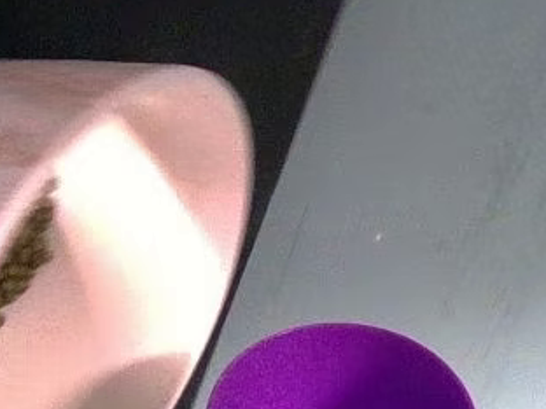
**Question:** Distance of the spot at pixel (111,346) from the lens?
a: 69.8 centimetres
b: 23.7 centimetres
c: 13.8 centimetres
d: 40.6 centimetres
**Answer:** b

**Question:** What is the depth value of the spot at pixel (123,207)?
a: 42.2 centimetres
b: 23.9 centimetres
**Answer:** b

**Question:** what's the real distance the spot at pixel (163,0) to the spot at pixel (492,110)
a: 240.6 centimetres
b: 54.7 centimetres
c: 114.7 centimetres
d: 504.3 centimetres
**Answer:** b

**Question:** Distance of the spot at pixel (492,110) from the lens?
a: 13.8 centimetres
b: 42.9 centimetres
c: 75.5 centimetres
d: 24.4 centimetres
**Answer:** c

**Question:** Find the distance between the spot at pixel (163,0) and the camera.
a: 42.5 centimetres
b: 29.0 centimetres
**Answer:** b

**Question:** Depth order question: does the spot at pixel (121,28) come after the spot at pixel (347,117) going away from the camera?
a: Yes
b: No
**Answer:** b

